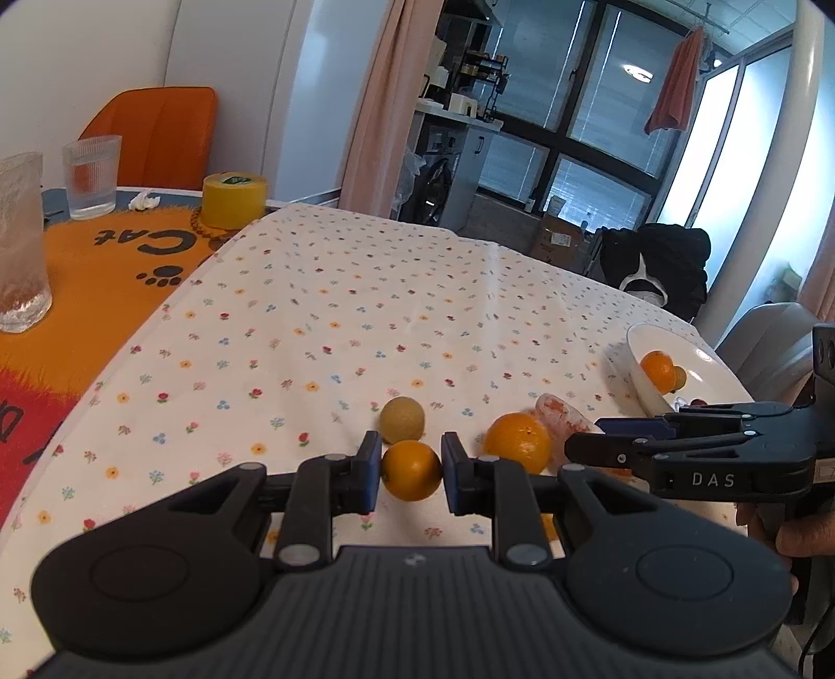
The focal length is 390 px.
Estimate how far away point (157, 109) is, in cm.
70.4
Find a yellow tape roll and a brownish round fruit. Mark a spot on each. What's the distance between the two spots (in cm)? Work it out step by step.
Yellow tape roll: at (233, 196), depth ≈ 37.1 cm
Brownish round fruit: at (410, 470), depth ≈ 12.6 cm
Offset in the image plane ≈ 28.7 cm
Depth offset = 37.1 - 12.6 = 24.5 cm
Straight-line distance = √(offset in the image plane² + depth offset²) = √(28.7² + 24.5²) = 37.7 cm
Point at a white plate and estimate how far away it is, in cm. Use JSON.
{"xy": [711, 383], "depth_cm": 35.2}
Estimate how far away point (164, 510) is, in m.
0.063
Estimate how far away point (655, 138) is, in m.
2.010
